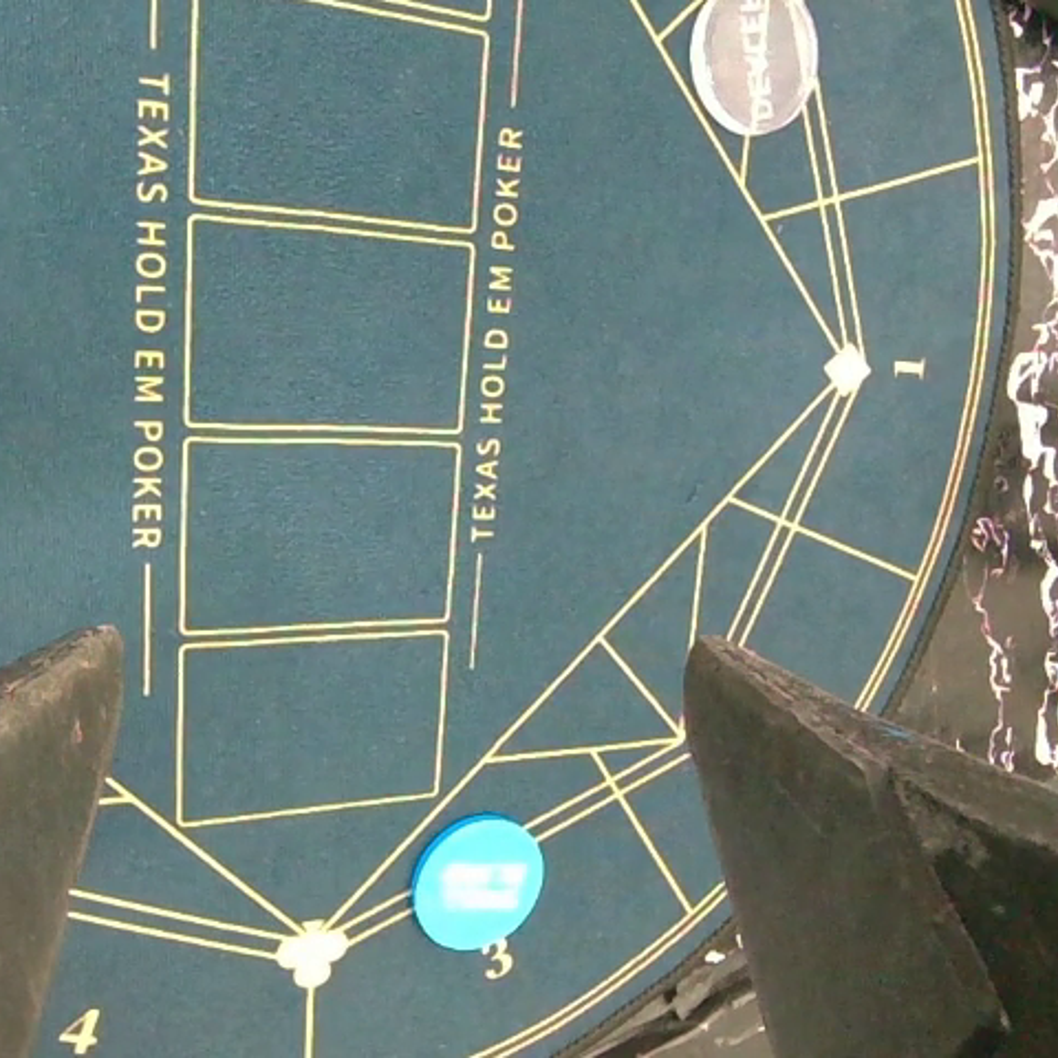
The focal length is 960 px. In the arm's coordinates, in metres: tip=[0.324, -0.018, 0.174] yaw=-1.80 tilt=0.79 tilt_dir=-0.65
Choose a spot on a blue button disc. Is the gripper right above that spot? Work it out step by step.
Blue button disc: at (479, 876)
Spot straight below the gripper: (212, 516)
Offset right in the picture ≈ 0.090 m
Offset up in the picture ≈ -0.133 m
Picture right, in the arm's axes = (cos(yaw), sin(yaw)) = (cos(-1.80), sin(-1.80)) = (-0.227, -0.974)
Picture up, in the arm's axes = (-sin(yaw), cos(yaw)) = (0.974, -0.227)
Move = offset right * picture right + offset up * picture up = 0.090 * (-0.227, -0.974) + (-0.133) * (0.974, -0.227) = (-0.150, -0.057) m
Goal = tip + move = (0.324, -0.018) + (-0.150, -0.057) = (0.174, -0.075) m
Distance to move = sqrt((-0.150)^2 + (-0.057)^2) = 0.160 m
Lined up (within 0.02 m)? 0.160 >= 0.02, so no
